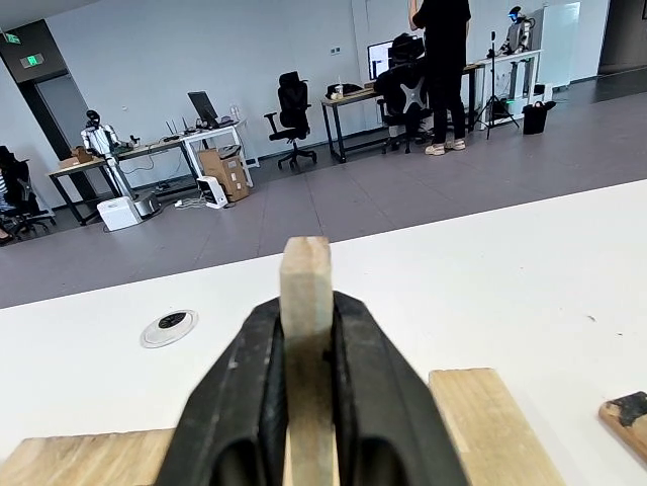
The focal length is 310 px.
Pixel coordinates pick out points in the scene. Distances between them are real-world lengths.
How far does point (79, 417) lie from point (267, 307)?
27.4cm

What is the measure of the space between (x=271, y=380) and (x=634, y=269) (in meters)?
0.34

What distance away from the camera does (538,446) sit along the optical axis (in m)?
0.14

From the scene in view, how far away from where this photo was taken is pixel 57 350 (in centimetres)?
34.1

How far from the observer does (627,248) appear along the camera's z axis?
0.28 meters

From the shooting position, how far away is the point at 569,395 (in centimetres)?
18.5

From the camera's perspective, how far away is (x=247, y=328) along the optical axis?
0.07 metres

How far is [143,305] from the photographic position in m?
0.38

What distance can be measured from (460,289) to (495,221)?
0.14 metres

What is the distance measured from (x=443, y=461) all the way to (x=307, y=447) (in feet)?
0.14

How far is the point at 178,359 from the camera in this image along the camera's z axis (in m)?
0.29

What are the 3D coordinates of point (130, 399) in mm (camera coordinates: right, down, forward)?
(-157, 108, 259)

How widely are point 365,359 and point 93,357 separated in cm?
35.6

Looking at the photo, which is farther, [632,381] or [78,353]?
[78,353]

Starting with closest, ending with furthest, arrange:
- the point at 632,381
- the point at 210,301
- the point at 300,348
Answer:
the point at 300,348 < the point at 632,381 < the point at 210,301

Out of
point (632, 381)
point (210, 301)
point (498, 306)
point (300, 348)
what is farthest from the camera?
point (210, 301)

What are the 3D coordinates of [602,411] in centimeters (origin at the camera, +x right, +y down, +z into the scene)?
(15.8, 7.8, 16.8)

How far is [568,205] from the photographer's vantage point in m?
0.36

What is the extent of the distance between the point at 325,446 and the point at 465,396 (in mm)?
113

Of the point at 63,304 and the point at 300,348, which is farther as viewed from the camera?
the point at 63,304

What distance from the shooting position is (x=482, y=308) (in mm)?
260

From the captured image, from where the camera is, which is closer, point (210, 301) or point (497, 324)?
point (497, 324)

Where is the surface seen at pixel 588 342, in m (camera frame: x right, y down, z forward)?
(0.188, 0.050, 0.212)
